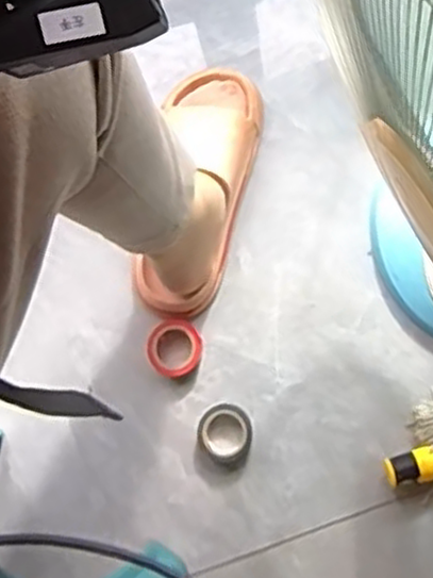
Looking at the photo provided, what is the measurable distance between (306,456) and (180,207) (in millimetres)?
310

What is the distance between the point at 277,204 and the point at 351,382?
0.201 meters

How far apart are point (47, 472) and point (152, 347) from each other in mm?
158

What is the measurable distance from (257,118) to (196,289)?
19.5cm

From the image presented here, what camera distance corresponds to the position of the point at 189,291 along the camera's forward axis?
2.565 ft

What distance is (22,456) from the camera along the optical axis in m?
0.818

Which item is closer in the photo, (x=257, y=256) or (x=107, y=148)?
(x=107, y=148)

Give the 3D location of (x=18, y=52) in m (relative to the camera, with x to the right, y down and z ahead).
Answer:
(-0.078, -0.093, 0.291)

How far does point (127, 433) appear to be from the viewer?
817 mm

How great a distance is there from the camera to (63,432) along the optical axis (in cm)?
81.8

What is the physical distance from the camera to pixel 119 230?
61.8cm

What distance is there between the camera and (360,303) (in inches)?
31.63

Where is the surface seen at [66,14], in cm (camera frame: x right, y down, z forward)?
(-5.8, -10.5, 27.8)

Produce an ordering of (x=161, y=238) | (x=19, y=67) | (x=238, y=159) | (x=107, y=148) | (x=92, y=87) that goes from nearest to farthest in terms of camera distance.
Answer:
(x=19, y=67) → (x=92, y=87) → (x=107, y=148) → (x=161, y=238) → (x=238, y=159)

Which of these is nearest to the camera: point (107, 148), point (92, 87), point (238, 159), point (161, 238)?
point (92, 87)

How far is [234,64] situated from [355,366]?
361mm

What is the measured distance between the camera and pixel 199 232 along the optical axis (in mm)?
741

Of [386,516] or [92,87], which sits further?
[386,516]

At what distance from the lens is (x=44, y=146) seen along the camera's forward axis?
412 mm

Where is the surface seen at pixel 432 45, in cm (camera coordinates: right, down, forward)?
(12.9, -14.4, 42.2)

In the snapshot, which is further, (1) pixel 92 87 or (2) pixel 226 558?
(2) pixel 226 558

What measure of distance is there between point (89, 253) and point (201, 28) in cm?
28.7

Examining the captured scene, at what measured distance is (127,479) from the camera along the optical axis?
2.683ft
